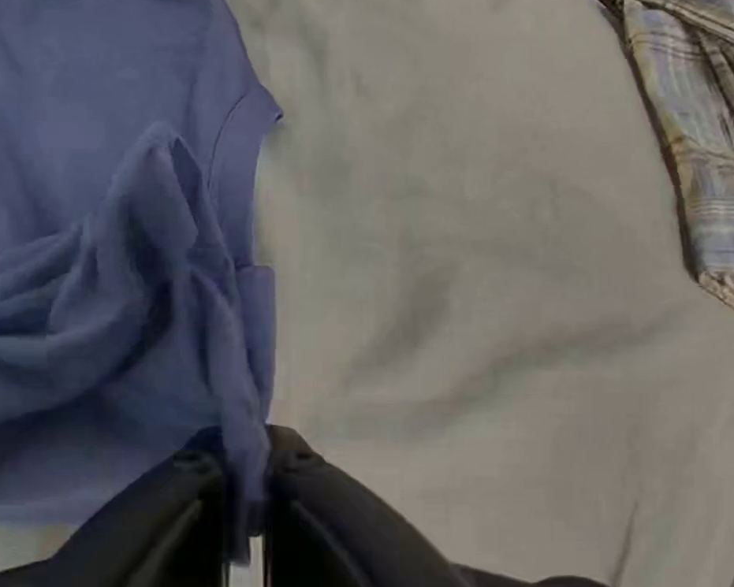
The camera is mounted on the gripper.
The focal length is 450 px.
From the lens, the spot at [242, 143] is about 19.2 centimeters away.
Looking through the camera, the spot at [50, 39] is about 19.7 centimeters away.
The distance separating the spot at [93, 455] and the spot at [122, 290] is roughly 6.2 centimeters.
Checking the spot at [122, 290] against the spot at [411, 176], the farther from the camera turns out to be the spot at [411, 176].
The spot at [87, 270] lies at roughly 14.3 centimeters from the camera.
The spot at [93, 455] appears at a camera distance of 13.1 centimeters.
